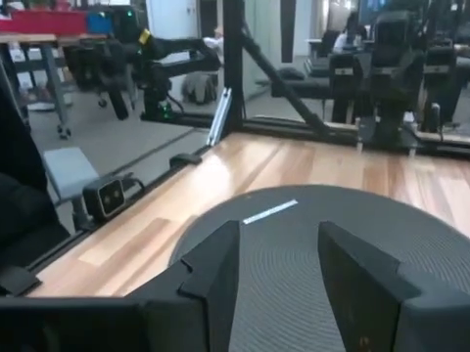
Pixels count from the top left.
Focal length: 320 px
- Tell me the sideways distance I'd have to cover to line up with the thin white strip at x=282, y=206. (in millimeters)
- Right by 37mm
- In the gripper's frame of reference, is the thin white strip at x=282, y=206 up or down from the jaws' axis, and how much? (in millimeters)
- Down by 152mm
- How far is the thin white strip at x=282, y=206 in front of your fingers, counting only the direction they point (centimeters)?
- 33.3cm
